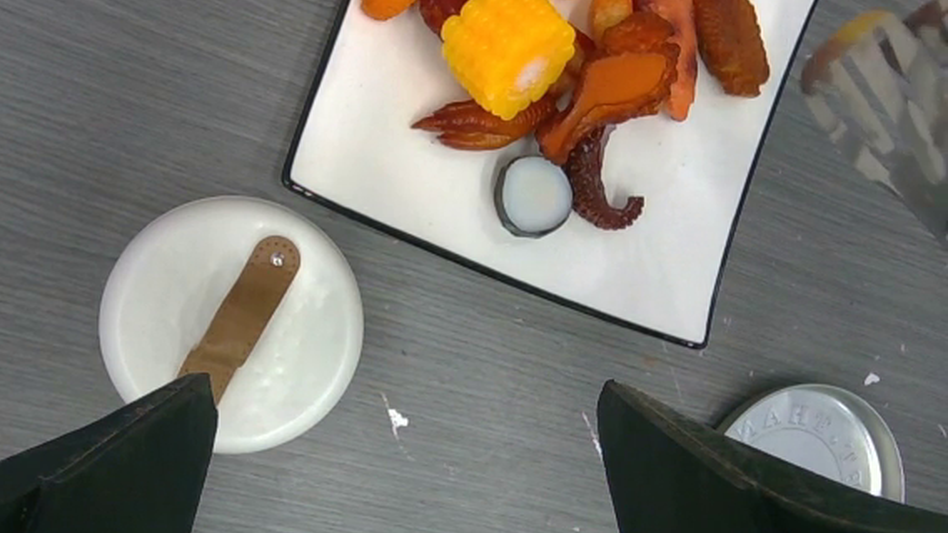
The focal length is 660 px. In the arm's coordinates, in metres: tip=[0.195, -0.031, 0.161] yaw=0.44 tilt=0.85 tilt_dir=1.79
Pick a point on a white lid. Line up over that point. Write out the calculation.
White lid: at (174, 273)
Spot straight below the gripper: (332, 340)
Offset right in the image ≈ -0.063 m
Offset up in the image ≈ 0.028 m
Image right, in the arm's axes = (cos(yaw), sin(yaw)) = (cos(0.44), sin(0.44)) = (0.905, 0.426)
Image up, in the arm's axes = (-sin(yaw), cos(yaw)) = (-0.426, 0.905)
Move = offset right · image right + offset up · image up = -0.063 · (0.905, 0.426) + 0.028 · (-0.426, 0.905) = (-0.069, -0.001) m
Target = tip + move = (0.195, -0.031) + (-0.069, -0.001) = (0.126, -0.032) m
Distance to move = √((-0.069)² + (-0.001)²) = 0.069 m
Lined up before moving (within 0.02 m)? 0.069 ≥ 0.02, so no
